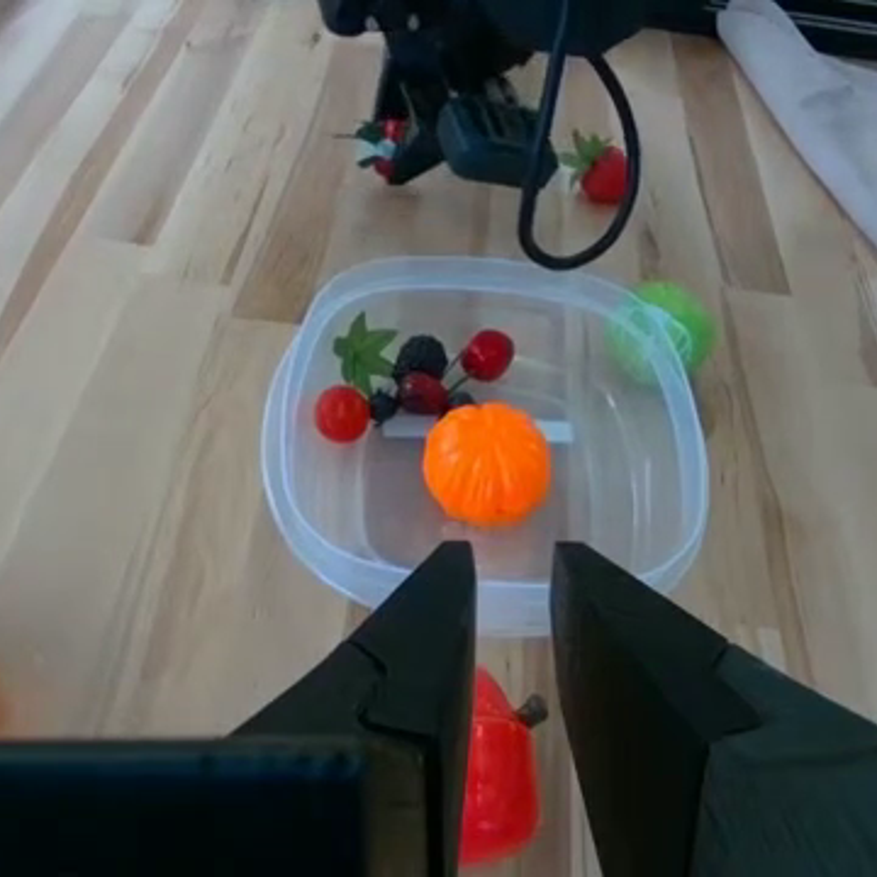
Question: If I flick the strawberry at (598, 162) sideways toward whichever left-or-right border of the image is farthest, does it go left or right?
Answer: left

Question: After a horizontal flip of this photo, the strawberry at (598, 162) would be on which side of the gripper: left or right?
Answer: left

